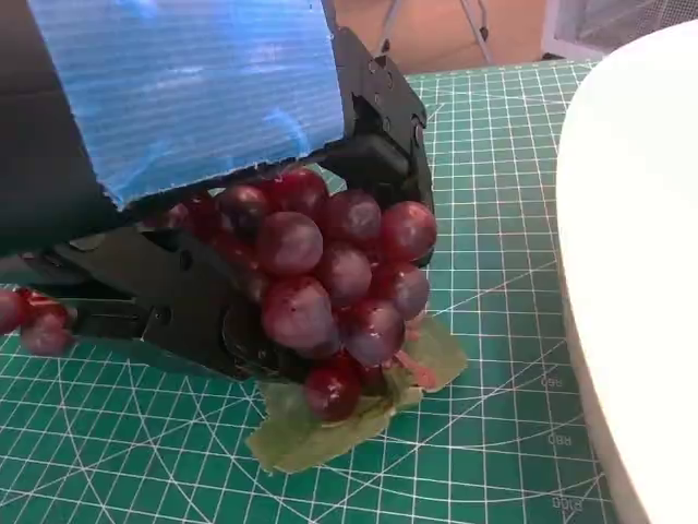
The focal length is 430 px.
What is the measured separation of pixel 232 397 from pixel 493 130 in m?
0.190

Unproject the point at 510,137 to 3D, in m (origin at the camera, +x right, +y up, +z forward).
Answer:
(0.087, 0.068, 0.227)

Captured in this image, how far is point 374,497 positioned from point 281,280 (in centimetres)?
7.2

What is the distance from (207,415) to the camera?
14.8 cm

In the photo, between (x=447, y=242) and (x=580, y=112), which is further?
(x=447, y=242)

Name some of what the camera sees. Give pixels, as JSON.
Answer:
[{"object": "grapes", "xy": [327, 284]}]

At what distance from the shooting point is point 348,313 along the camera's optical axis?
0.100 metres

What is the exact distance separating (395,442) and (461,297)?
61 mm

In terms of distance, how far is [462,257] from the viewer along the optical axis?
0.581 ft

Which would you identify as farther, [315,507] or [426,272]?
[426,272]

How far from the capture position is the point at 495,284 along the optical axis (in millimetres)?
165

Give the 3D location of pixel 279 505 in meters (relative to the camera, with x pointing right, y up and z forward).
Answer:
(-0.020, -0.070, 0.124)

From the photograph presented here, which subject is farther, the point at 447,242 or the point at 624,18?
the point at 624,18

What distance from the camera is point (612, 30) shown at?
1643 millimetres

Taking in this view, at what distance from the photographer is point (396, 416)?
0.445ft

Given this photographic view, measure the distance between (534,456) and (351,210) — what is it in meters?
0.088

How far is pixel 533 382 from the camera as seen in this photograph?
13.6 cm

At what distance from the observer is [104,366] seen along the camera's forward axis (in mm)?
170
